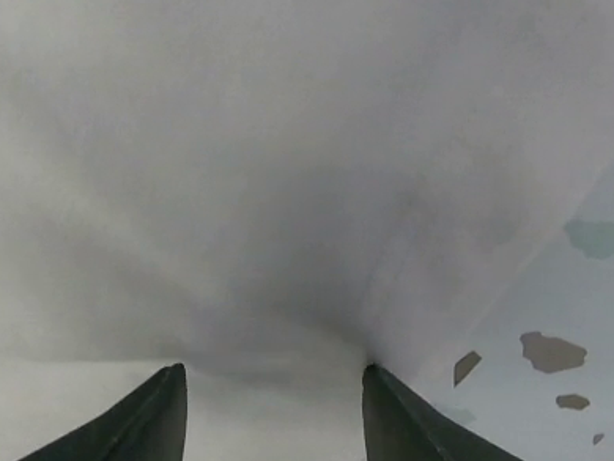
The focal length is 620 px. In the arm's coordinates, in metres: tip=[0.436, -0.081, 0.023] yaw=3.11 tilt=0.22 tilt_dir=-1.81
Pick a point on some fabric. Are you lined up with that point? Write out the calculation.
Fabric: pixel (82, 151)
Going straight down, the gripper lands at: (271, 352)
Offset right in the picture ≈ -0.037 m
Offset up in the picture ≈ 0.055 m
Picture right, in the arm's axes = (cos(yaw), sin(yaw)) = (cos(3.11), sin(3.11)) = (-1.000, 0.032)
Picture up, in the arm's axes = (-sin(yaw), cos(yaw)) = (-0.032, -1.000)
Move = offset right × picture right + offset up × picture up = -0.037 × (-1.000, 0.032) + 0.055 × (-0.032, -1.000) = (0.035, -0.056) m
Target = tip + move = (0.436, -0.081) + (0.035, -0.056) = (0.471, -0.137) m
Distance to move = √(0.035² + (-0.056)²) = 0.066 m
Lined up (within 0.02 m)? 0.066 ≥ 0.02, so no
